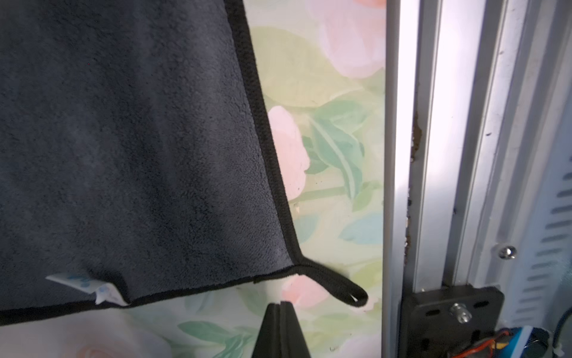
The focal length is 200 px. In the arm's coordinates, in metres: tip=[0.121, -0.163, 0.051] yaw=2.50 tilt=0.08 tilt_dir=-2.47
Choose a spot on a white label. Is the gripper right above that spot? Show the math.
White label: at (90, 285)
Going straight down, the gripper lands at: (280, 242)
Offset right in the picture ≈ -0.134 m
Offset up in the picture ≈ -0.029 m
Picture right, in the arm's axes = (cos(yaw), sin(yaw)) = (cos(2.50), sin(2.50)) = (-0.801, 0.598)
Picture up, in the arm's axes = (-sin(yaw), cos(yaw)) = (-0.598, -0.801)
Move = offset right × picture right + offset up × picture up = -0.134 × (-0.801, 0.598) + (-0.029) × (-0.598, -0.801) = (0.125, -0.057) m
Goal = tip + move = (0.121, -0.163) + (0.125, -0.057) = (0.246, -0.220) m
Distance to move = √(0.125² + (-0.057)²) = 0.137 m
Lined up (within 0.02 m)? 0.137 ≥ 0.02, so no
